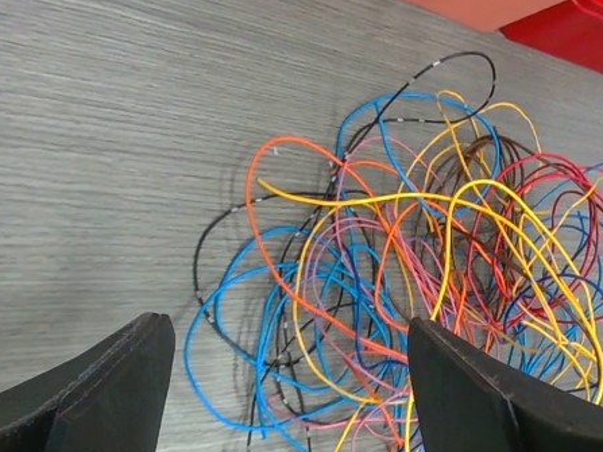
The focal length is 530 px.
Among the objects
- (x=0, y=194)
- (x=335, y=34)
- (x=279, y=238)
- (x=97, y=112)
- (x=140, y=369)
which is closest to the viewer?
(x=140, y=369)

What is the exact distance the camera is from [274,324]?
0.268m

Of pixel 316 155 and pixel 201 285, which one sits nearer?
pixel 201 285

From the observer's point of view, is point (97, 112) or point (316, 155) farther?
point (316, 155)

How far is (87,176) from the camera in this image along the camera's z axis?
225mm

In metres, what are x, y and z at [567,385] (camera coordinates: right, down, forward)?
(0.205, 0.122, 0.397)

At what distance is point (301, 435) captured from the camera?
272 mm

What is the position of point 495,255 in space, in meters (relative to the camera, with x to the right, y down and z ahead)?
(0.112, 0.017, 0.305)

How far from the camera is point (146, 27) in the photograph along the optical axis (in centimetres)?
24.3

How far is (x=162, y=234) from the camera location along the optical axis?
0.240 meters

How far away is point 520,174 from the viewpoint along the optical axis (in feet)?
1.242

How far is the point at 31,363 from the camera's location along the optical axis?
8.18 inches

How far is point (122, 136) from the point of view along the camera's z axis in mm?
234

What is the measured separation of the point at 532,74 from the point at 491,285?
0.538 ft

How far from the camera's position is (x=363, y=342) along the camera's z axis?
0.271 meters

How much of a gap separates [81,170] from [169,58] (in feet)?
0.218

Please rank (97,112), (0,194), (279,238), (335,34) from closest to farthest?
(0,194)
(97,112)
(279,238)
(335,34)

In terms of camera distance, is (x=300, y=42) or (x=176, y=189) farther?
(x=300, y=42)

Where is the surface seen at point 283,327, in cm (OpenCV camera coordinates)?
(-0.9, 5.1, 26.6)

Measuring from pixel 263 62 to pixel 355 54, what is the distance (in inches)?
2.39

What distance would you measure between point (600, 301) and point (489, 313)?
6.26 inches

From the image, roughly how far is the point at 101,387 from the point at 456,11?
322 mm

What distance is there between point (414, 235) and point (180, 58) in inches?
6.47
